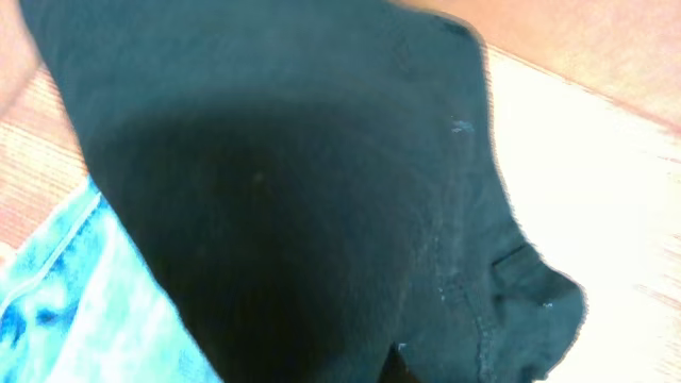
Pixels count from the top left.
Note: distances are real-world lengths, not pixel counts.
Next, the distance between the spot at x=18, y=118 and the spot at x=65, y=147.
Roughly 0.053m in a straight line.
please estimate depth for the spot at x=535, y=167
Roughly 0.334m.
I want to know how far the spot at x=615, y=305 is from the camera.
0.310m, roughly.
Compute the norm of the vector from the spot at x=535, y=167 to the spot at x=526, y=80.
Roughly 0.093m in a straight line.
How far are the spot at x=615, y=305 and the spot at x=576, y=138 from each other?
Straight line: 0.160m.
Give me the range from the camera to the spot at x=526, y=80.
About 0.352m from the camera.
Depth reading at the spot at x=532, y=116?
About 0.345m.
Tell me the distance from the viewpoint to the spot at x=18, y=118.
Around 0.318m.
